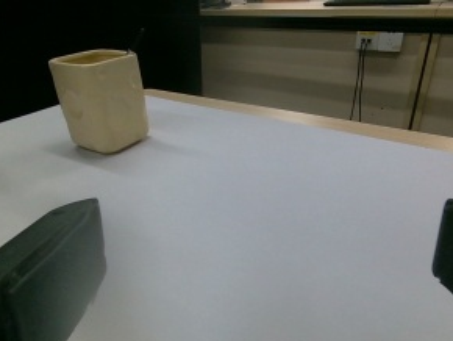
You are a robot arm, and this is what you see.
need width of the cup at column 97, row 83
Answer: about 9.5 centimetres
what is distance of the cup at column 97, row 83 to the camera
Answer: about 37.0 centimetres
